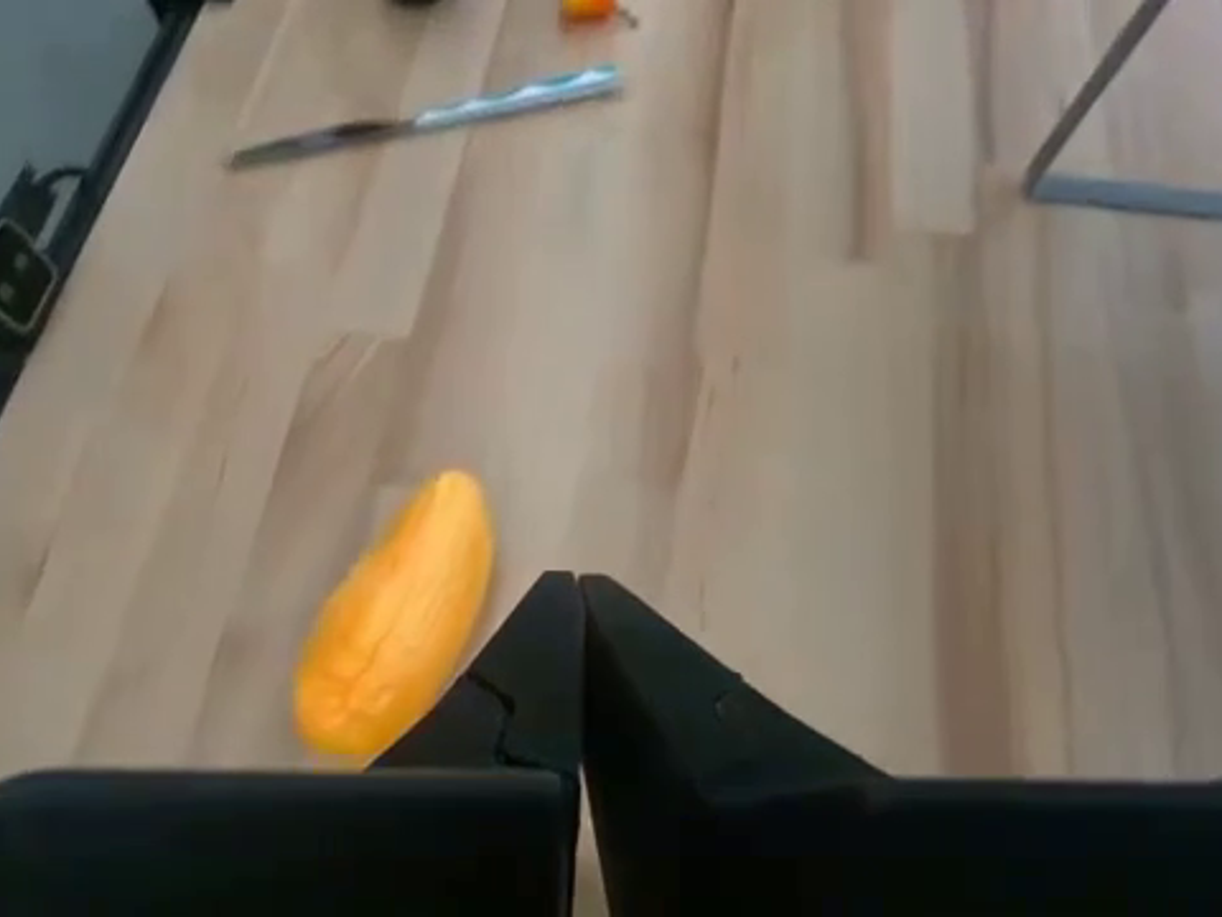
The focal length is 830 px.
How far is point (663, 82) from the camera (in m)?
0.479
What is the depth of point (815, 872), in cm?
4.1
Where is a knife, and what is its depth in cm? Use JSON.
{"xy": [599, 80], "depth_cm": 47.0}
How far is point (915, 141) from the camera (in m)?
0.449
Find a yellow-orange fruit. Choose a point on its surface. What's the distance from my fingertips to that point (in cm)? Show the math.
Where the fingertips would meet: at (590, 605), depth ≈ 10.9 cm
Yellow-orange fruit: at (395, 625), depth ≈ 30.4 cm
Forward = object depth - fingertip depth = 30.4 - 10.9 = 19.5 cm
Right of the fingertips ≈ -5.2 cm
Down from the fingertips ≈ 4.1 cm
Total distance = √(forward² + right² + down²) = √(19.5² + (-5.2)² + 4.1²) = 20.6 cm
